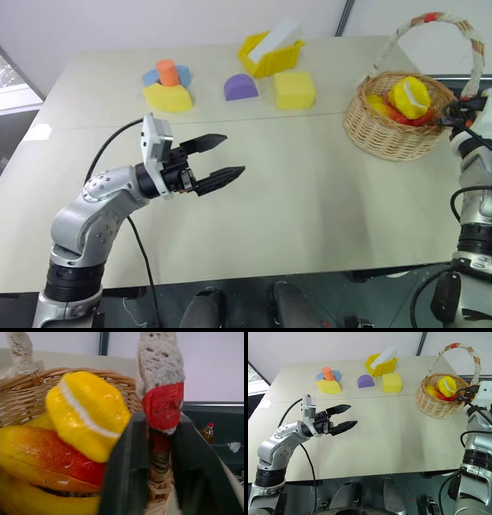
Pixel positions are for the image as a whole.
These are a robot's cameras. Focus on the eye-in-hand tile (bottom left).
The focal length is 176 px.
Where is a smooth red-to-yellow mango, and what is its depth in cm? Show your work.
Pixel: (42, 455)
Endpoints: (43, 486), (56, 434)
Size in the image = √((56 − 43)² + (486 − 434)²) = 54 px
Actual size ≈ 4.5 cm
Distance from the camera = focal length × actual size ÷ size in the image = 176 × 4.5 ÷ 54 = 14.7 cm
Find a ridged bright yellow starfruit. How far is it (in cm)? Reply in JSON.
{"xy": [86, 413], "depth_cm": 14.9}
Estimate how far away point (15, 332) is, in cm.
17.5
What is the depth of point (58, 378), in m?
0.22
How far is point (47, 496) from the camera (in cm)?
13.9
